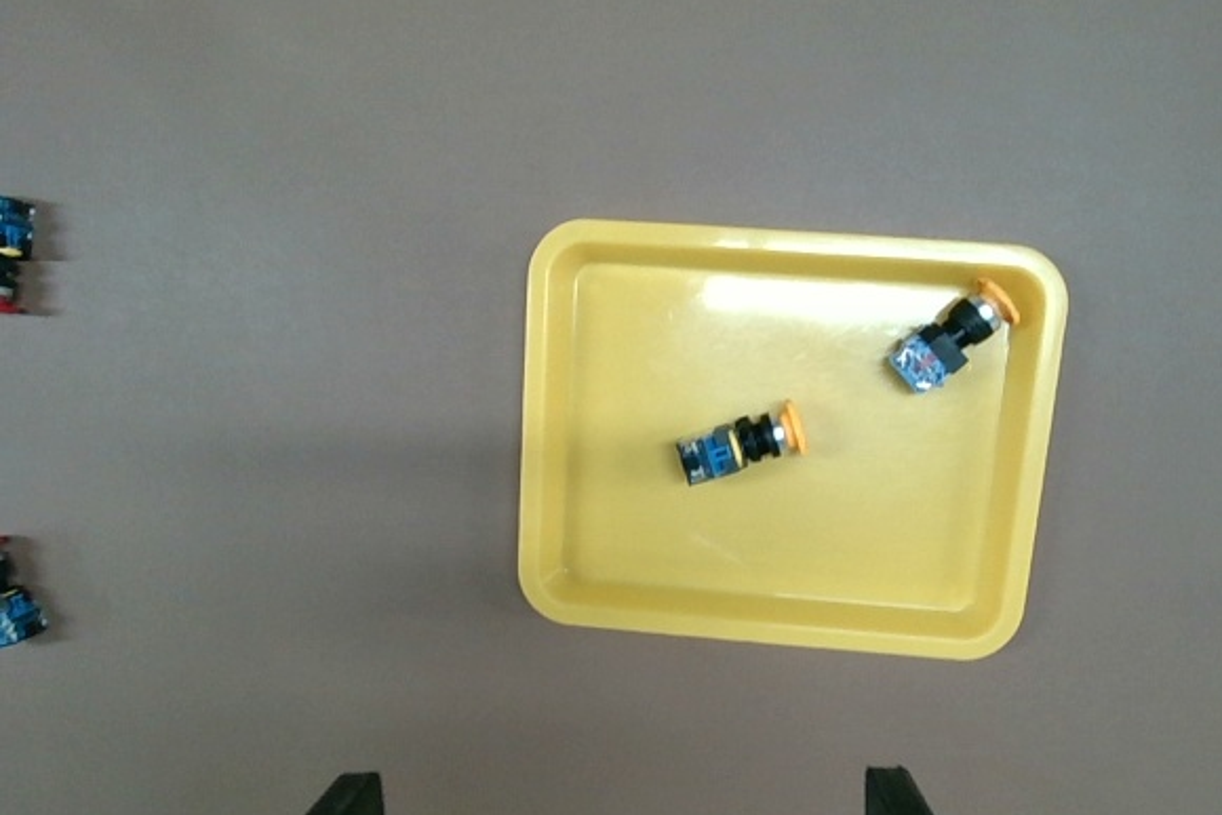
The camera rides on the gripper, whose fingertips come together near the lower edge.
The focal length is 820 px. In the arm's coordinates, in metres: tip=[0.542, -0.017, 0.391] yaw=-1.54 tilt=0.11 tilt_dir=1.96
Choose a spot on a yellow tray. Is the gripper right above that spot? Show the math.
Yellow tray: at (881, 542)
Going straight down, the gripper lands at: (717, 486)
Error right in the image ≈ 0.111 m
Error up in the image ≈ -0.038 m
Image right, in the arm's axes = (cos(yaw), sin(yaw)) = (cos(-1.54), sin(-1.54)) = (0.031, -1.000)
Image up, in the arm's axes = (-sin(yaw), cos(yaw)) = (1.000, 0.031)
Move = error right × image right + error up × image up = 0.111 × (0.031, -1.000) + (-0.038) × (1.000, 0.031) = (-0.035, -0.112) m
Goal = tip + move = (0.542, -0.017) + (-0.035, -0.112) = (0.507, -0.129) m
Distance to move = √((-0.035)² + (-0.112)²) = 0.117 m
Lined up (within 0.02 m)? 0.117 ≥ 0.02, so no
